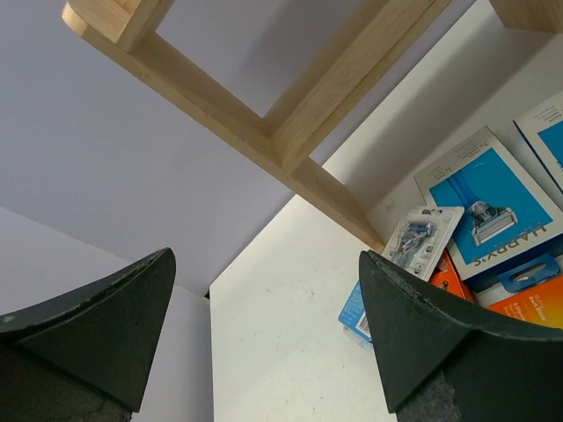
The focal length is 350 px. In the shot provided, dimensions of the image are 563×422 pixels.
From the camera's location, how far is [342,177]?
2.292 ft

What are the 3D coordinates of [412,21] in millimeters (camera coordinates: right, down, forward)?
(138, -202, 358)

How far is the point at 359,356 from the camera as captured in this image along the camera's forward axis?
458mm

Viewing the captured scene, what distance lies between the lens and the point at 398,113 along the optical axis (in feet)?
2.167

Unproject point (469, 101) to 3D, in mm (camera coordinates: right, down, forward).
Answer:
(297, -178, 536)

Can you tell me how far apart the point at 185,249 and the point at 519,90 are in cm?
71.5

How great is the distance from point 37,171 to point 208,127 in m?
0.491

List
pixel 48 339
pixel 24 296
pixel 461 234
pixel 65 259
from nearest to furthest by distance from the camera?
1. pixel 48 339
2. pixel 461 234
3. pixel 24 296
4. pixel 65 259

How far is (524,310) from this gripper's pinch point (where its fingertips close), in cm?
29.6

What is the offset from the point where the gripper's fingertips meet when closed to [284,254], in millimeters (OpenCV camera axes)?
(15, 65, 570)

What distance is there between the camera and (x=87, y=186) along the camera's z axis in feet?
2.308

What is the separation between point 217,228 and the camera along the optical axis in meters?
0.824

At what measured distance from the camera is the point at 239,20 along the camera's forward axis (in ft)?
1.981

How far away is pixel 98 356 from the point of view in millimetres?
87

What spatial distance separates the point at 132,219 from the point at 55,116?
0.821 feet

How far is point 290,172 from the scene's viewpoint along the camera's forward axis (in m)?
0.420

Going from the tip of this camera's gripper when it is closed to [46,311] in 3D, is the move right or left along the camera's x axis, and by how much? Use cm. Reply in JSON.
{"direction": "left", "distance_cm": 4.9}

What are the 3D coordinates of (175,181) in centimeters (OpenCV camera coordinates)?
(-22.2, -7.2, 73.8)

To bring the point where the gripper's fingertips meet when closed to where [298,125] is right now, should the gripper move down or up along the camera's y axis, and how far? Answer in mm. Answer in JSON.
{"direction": "up", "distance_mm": 132}

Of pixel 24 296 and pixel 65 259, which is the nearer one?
pixel 24 296

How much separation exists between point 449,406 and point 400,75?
2.436ft

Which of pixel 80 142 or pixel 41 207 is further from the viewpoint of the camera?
pixel 41 207

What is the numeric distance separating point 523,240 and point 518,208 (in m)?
0.039

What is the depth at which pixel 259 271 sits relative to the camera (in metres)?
0.761

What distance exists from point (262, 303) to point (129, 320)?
1.979 ft

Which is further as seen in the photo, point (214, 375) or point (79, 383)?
point (214, 375)

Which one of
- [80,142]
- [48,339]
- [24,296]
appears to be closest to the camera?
[48,339]
